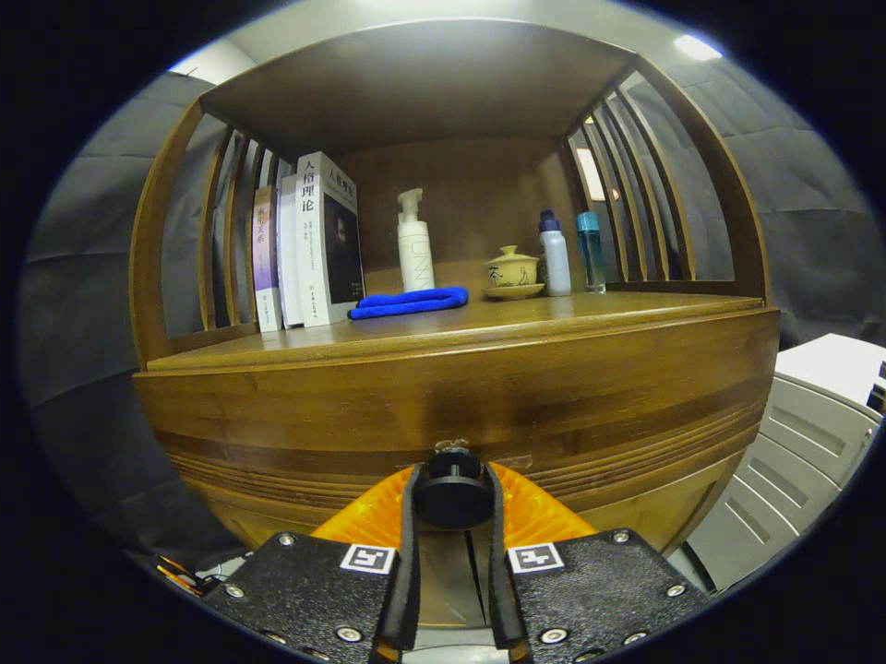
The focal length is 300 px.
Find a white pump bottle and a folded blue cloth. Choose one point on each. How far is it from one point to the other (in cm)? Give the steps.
White pump bottle: pixel (415, 242), depth ≈ 38.0 cm
Folded blue cloth: pixel (409, 302), depth ≈ 35.7 cm
Offset across the image ≈ 9.8 cm
Depth offset = 38.0 - 35.7 = 2.3 cm
Distance = √(offset across the image² + depth offset²) = √(9.8² + 2.3²) = 10.1 cm
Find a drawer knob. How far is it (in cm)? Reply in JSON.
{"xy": [452, 498], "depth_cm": 11.8}
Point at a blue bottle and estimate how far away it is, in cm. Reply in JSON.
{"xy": [591, 251], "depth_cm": 40.3}
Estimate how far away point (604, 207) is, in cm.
40.8
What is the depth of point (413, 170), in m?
0.454
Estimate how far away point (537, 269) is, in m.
0.402
